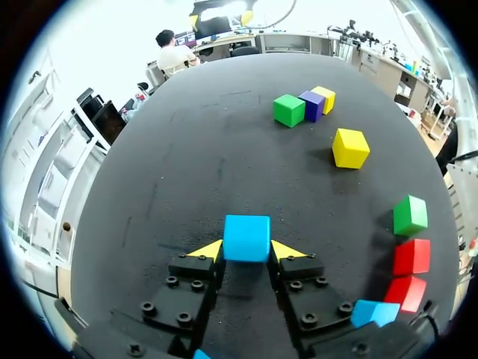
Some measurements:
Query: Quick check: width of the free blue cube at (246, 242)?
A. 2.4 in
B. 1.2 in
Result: B.
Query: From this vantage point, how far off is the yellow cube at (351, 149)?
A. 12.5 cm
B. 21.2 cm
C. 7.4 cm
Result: A.
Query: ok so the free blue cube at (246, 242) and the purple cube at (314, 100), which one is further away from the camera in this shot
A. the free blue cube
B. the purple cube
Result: B.
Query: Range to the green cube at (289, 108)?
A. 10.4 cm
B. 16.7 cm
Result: B.
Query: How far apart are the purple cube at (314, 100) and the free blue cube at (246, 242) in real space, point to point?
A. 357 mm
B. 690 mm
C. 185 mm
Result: C.
